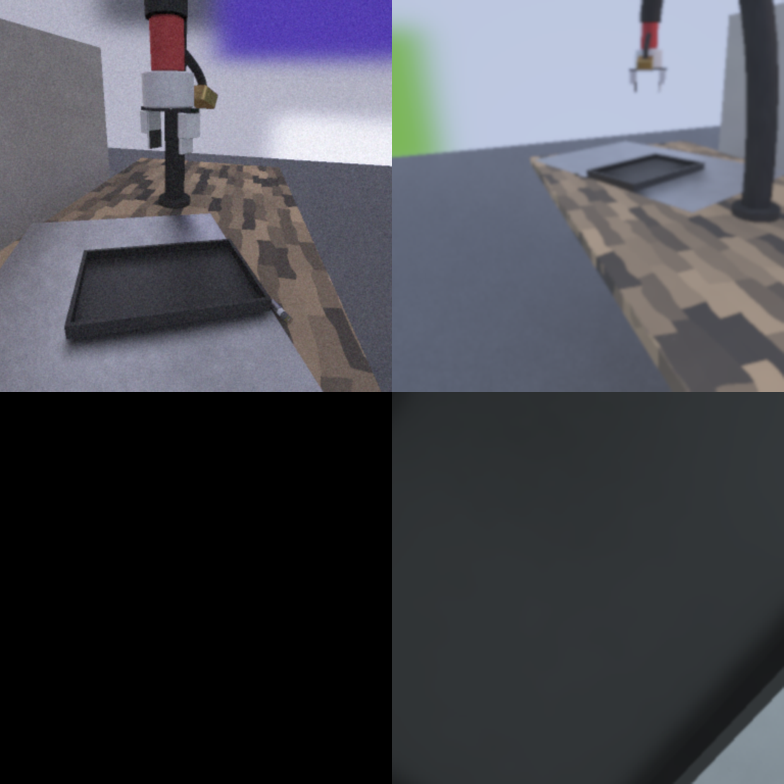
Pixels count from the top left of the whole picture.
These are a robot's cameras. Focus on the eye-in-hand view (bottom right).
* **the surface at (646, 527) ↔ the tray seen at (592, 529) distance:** 2.1 centimetres
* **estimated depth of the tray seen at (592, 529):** 28.7 centimetres
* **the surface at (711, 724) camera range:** 30.5 centimetres
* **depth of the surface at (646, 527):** 28.7 centimetres
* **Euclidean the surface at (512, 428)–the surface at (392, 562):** 7.0 centimetres
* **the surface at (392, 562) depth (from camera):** 28.8 centimetres
